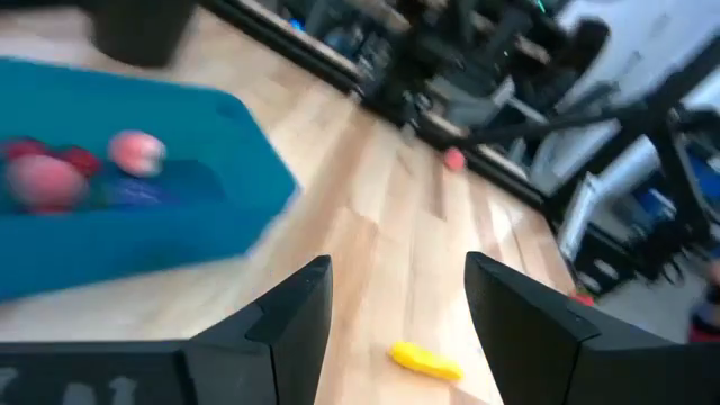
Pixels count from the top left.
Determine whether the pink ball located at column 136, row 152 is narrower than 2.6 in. Yes
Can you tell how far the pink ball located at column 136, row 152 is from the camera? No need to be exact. 10 in
